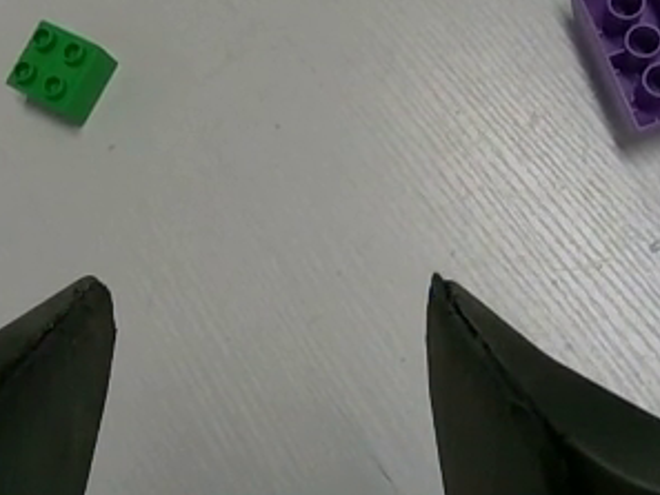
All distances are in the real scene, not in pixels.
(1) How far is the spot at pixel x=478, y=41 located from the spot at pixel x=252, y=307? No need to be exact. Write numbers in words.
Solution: Fourteen centimetres.
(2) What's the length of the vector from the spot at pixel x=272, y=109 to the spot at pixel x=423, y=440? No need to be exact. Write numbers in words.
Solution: Fourteen centimetres.
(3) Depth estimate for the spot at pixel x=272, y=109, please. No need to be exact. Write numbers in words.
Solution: Thirty-five centimetres.
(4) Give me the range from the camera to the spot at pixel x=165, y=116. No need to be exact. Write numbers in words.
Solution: Thirty-six centimetres.
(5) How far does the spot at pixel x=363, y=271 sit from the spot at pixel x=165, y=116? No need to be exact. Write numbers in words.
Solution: Eleven centimetres.
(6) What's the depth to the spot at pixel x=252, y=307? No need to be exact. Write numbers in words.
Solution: Thirty-four centimetres.
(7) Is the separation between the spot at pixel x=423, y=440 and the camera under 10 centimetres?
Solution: No.
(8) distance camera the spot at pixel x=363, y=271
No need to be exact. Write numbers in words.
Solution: Thirty-four centimetres.
